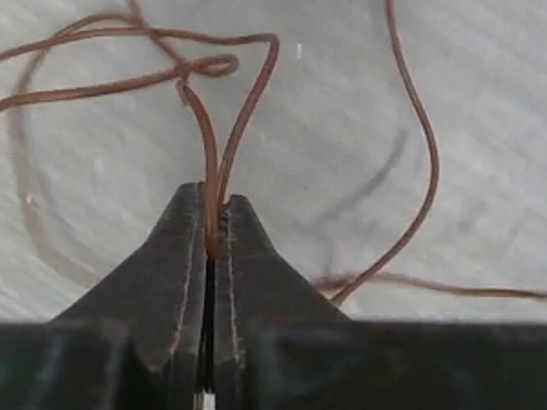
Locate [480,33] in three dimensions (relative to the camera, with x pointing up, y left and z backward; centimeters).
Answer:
(4.5, -5.4, -18.8)

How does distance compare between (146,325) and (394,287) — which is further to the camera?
(394,287)

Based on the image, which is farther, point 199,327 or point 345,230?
point 345,230

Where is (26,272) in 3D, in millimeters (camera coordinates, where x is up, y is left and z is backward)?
(-19, 70, -201)

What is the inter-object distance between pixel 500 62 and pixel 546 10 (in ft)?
0.058

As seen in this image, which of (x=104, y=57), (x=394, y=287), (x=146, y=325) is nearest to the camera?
(x=146, y=325)

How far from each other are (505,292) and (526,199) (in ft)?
0.089

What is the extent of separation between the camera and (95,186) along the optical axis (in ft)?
0.640

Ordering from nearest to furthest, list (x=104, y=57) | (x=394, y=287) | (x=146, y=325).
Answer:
(x=146, y=325) < (x=104, y=57) < (x=394, y=287)

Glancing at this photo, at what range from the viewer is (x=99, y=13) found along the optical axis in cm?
18.2

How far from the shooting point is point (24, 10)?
181 mm

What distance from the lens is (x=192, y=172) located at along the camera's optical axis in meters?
0.195

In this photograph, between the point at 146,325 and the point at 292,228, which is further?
the point at 292,228

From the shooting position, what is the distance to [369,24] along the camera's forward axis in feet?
0.609

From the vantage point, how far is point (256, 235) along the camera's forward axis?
116mm

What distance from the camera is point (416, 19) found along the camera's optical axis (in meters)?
0.186

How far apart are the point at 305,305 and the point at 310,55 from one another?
11.1 cm

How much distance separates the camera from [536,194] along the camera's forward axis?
200mm

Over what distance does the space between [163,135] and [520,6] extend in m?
0.100

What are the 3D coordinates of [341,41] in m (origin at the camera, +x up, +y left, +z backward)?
(0.043, -0.018, -0.187)

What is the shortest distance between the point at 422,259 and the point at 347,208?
0.084 ft

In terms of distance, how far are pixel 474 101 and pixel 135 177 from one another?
0.307 ft

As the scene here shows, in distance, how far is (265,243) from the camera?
0.373 ft
